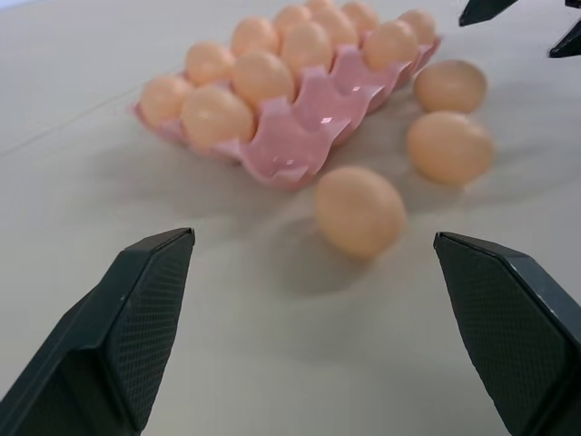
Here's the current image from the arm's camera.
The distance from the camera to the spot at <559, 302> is 0.063 meters.
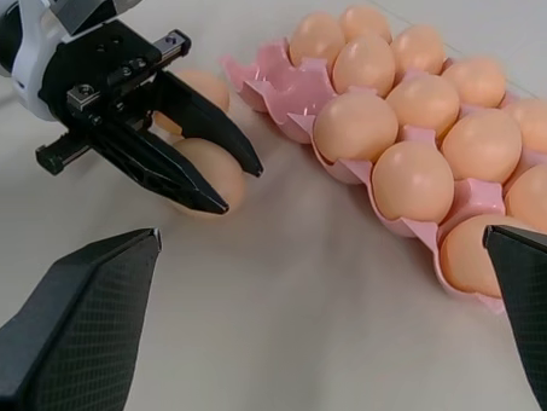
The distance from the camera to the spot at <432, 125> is 0.268 meters.
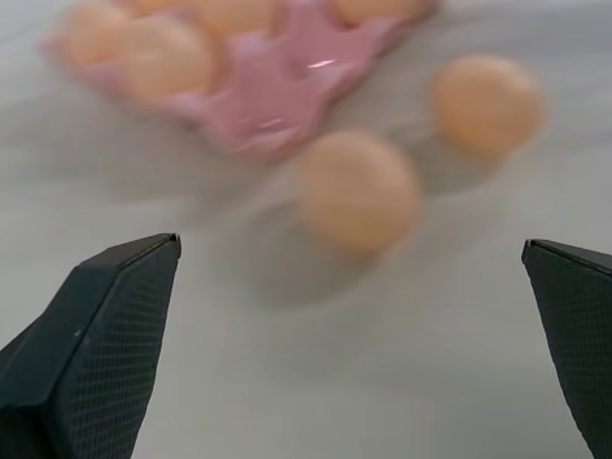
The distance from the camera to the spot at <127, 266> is 0.078 meters.
